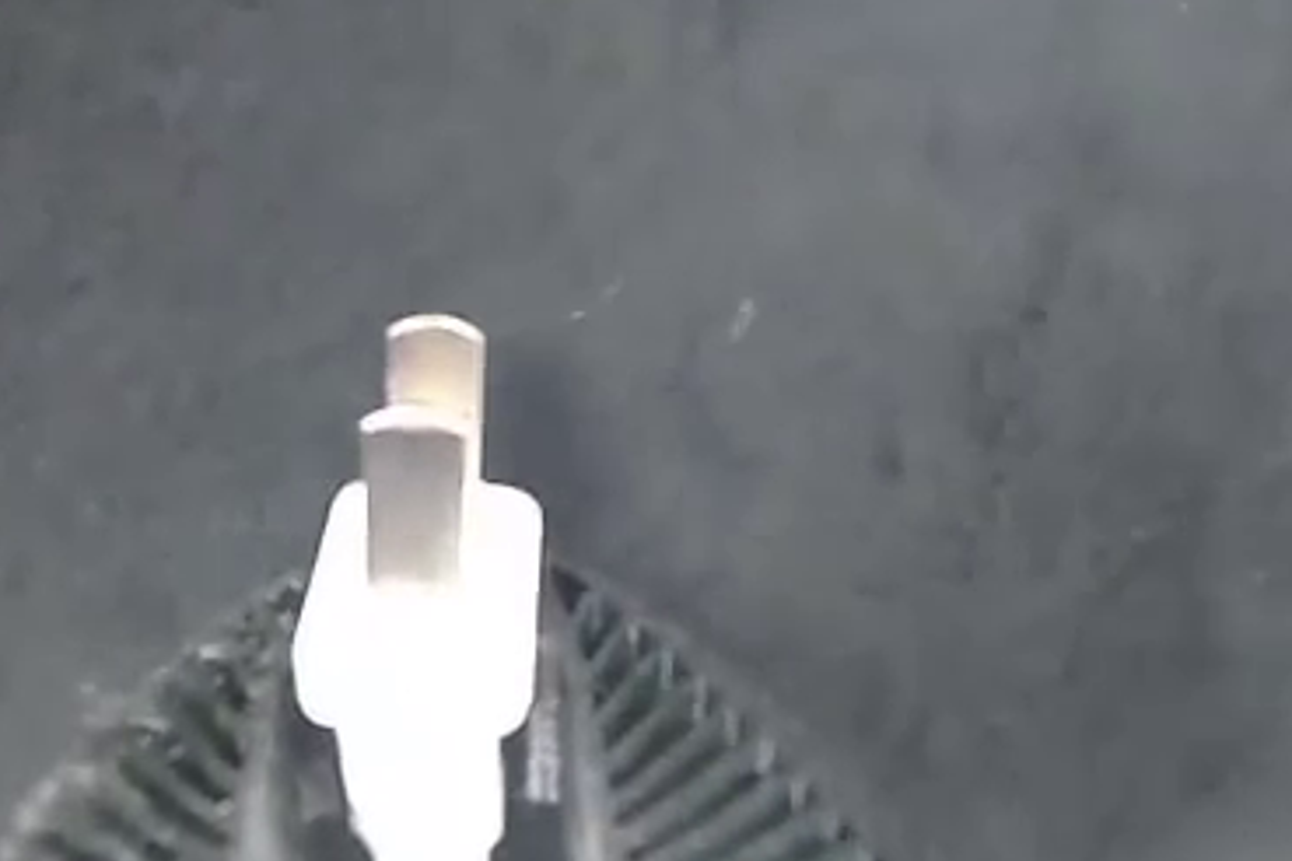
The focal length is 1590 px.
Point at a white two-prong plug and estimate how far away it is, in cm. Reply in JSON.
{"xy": [404, 652], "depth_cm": 10.7}
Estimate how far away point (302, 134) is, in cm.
11.5
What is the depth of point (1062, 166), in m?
0.12
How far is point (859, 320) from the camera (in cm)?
12.5
